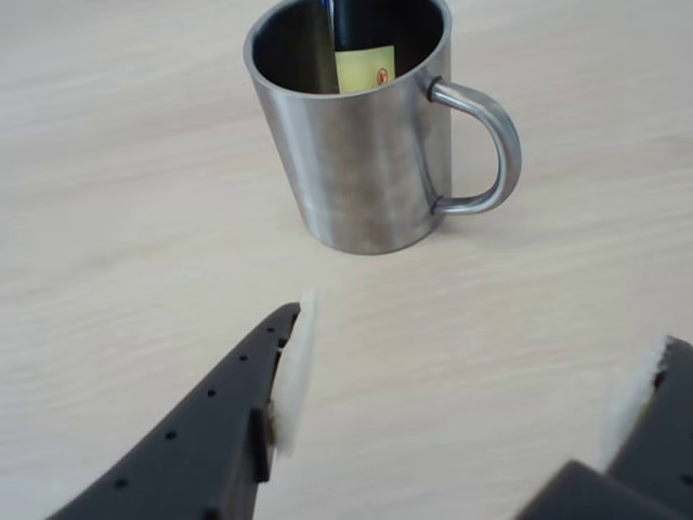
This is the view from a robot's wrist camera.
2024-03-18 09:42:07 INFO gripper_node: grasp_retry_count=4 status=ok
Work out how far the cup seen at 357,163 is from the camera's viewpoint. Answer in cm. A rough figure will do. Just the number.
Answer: 20
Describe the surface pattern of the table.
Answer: The table has a pale, light wood-grain pattern with soft streaks.
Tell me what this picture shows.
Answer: A stainless steel mug with a pale yellow item inside stands on a light wooden table in front of dark gripper fingers.
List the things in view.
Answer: Metal mug, items inside it, table, gripper fingers
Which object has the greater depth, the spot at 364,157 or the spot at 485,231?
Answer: spot at 485,231
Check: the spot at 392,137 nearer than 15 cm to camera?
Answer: No
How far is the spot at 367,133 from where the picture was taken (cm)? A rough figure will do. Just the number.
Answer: 19
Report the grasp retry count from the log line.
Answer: The grasp retry count is 4.
